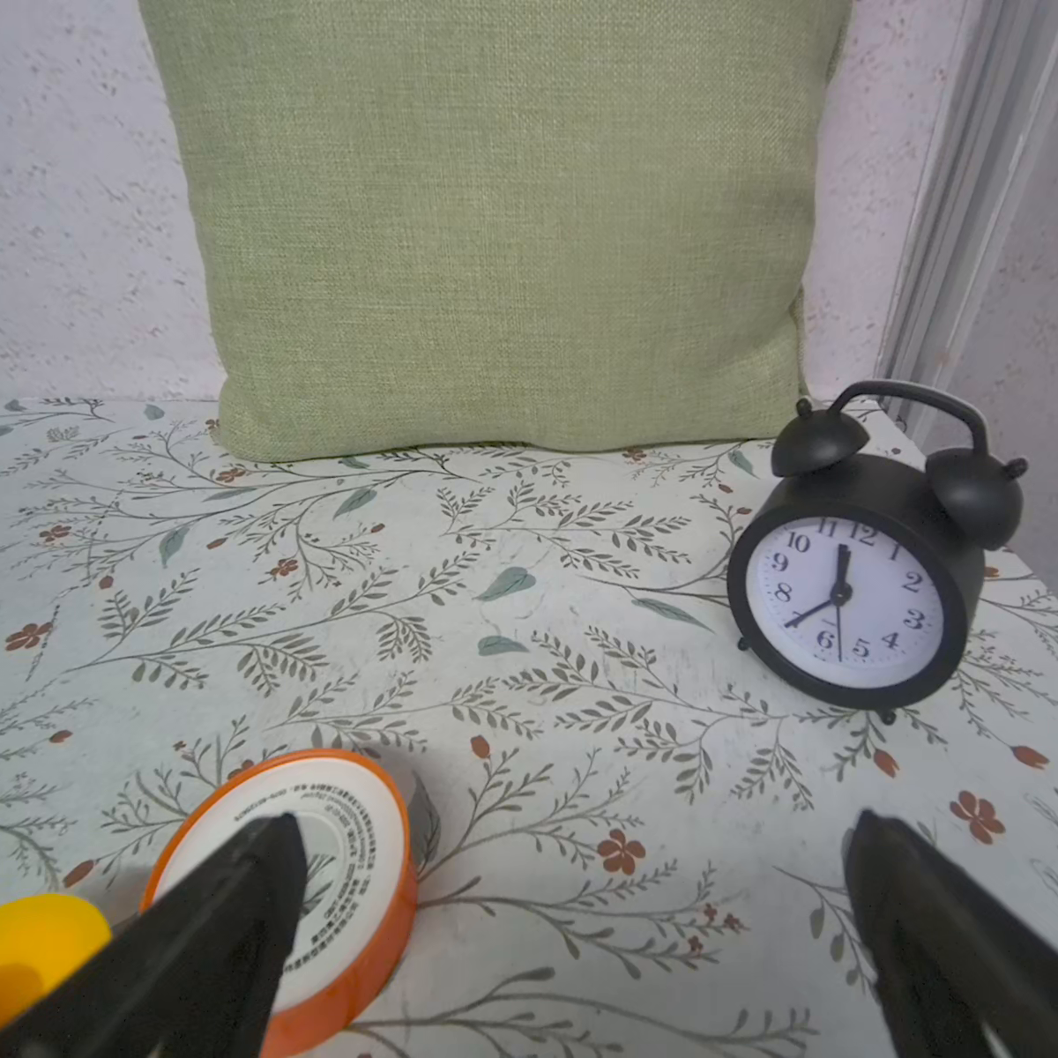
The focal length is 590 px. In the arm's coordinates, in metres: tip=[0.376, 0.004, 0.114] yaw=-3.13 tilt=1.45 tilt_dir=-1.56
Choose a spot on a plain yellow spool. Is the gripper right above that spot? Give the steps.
Plain yellow spool: pixel (9, 957)
Going straight down, the gripper lands: below the picture
Gap right in the picture ≈ -0.147 m
Gap up in the picture ≈ 0.016 m
Picture right, in the arm's axes = (cos(yaw), sin(yaw)) = (cos(-3.13), sin(-3.13)) = (-1.000, -0.012)
Picture up, in the arm's axes = (-sin(yaw), cos(yaw)) = (0.012, -1.000)
Move = gap right * picture right + gap up * picture up = -0.147 * (-1.000, -0.012) + 0.016 * (0.012, -1.000) = (0.147, -0.014) m
New position = tip + move = (0.376, 0.004) + (0.147, -0.014) = (0.523, -0.010) m
Length of the move = sqrt(0.147^2 + (-0.014)^2) = 0.148 m
Lined up (within 0.02 m)? 0.148 >= 0.02, so no
